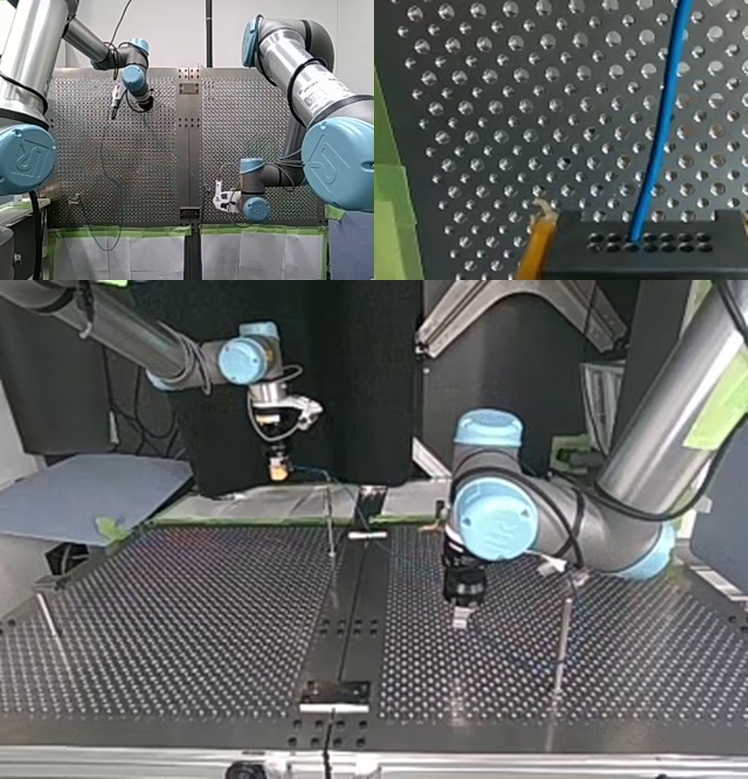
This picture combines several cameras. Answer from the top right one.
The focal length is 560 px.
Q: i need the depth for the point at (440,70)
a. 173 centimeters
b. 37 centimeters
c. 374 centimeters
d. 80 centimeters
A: b
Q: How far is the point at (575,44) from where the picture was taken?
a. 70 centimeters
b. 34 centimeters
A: b
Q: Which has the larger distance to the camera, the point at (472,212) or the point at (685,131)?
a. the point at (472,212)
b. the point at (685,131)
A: a
